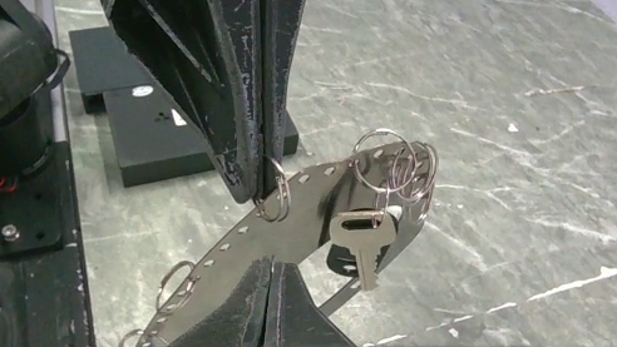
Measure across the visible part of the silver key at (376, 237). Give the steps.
Real size ≈ 2.0 cm
Endpoints: (351, 254), (395, 225)
Size in the image = √((395 − 351)² + (254 − 225)²) = 53 px
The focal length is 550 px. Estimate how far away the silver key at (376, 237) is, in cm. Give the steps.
Distance from the camera = focal length × real size / size in the image = 550 × 2.0 / 53 = 20.8 cm
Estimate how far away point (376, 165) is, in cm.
19.8
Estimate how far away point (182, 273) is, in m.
0.418
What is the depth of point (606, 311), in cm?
44.2
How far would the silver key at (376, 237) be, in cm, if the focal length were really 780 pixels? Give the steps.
Distance from the camera = focal length × real size / size in the image = 780 × 2.0 / 53 = 29.4 cm
